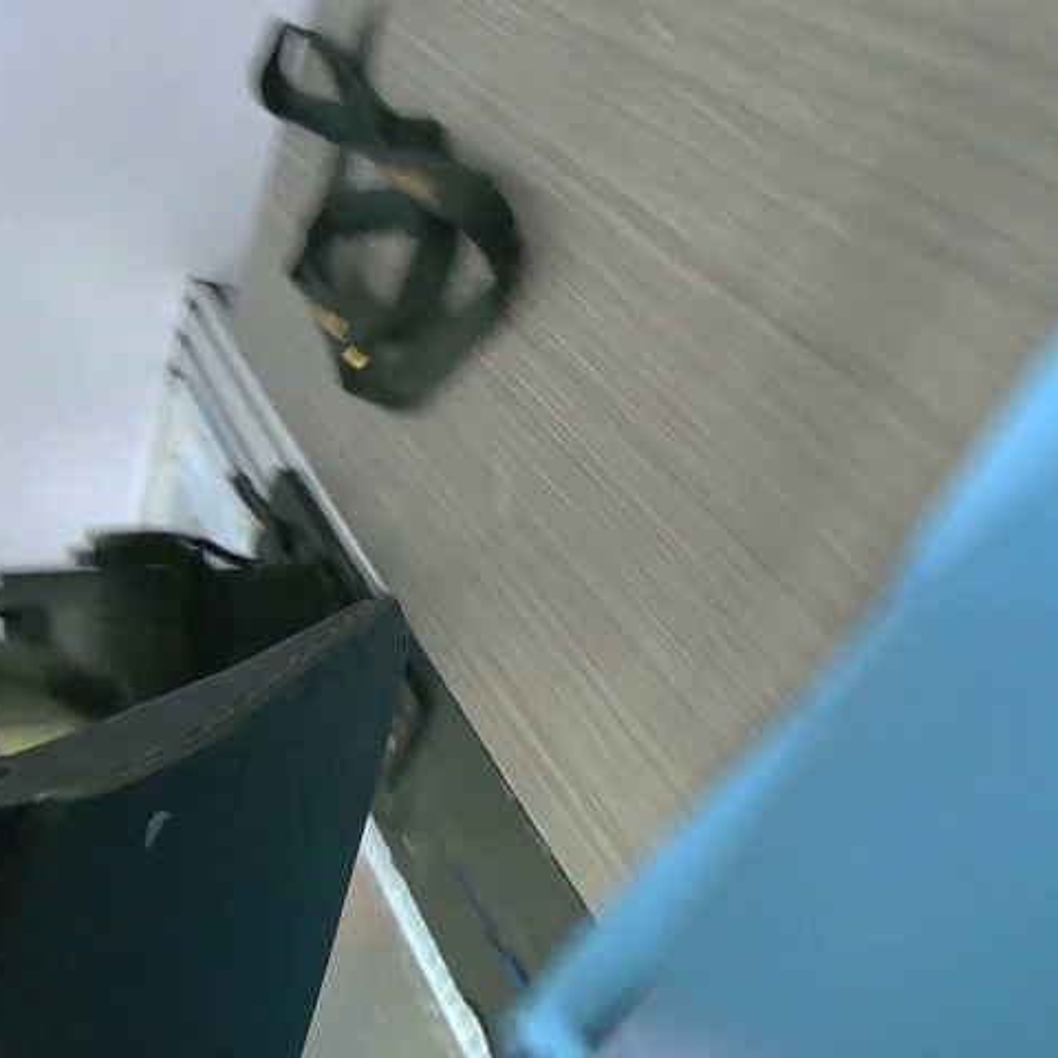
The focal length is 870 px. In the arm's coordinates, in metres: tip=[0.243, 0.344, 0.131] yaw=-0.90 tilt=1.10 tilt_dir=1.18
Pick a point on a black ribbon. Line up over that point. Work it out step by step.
Black ribbon: at (479, 221)
Spot straight below the gripper: (946, 602)
Error right in the image ≈ -0.178 m
Error up in the image ≈ 0.141 m
Image right, in the arm's axes = (cos(yaw), sin(yaw)) = (cos(-0.90), sin(-0.90)) = (0.622, -0.783)
Image up, in the arm's axes = (-sin(yaw), cos(yaw)) = (0.783, 0.622)
Move = error right · image right + error up · image up = -0.178 · (0.622, -0.783) + 0.141 · (0.783, 0.622) = (0.000, 0.227) m
Goal = tip + move = (0.243, 0.344) + (0.000, 0.227) = (0.243, 0.571) m
Length of the move = √(0.000² + 0.227²) = 0.227 m
Lined up before the move (within 0.02 m)? 0.227 ≥ 0.02, so no
